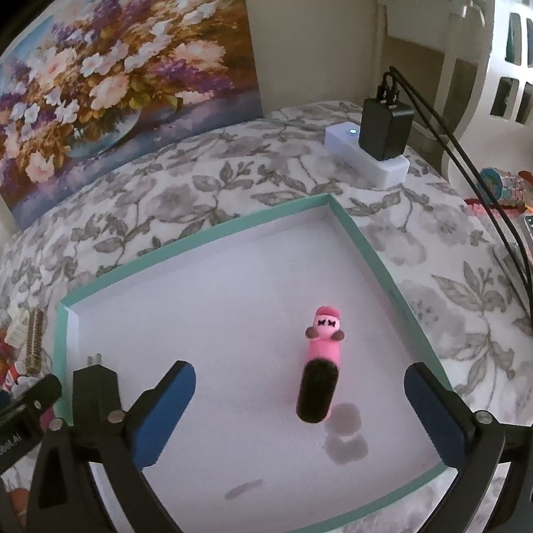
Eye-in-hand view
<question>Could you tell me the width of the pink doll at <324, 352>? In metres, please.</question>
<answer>0.017 metres.</answer>
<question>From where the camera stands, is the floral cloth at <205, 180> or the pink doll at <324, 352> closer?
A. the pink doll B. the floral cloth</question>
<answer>A</answer>
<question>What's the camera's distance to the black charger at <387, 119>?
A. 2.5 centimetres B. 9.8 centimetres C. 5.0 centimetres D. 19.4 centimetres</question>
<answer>D</answer>
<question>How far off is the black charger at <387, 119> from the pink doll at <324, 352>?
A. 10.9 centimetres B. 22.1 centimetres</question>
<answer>B</answer>
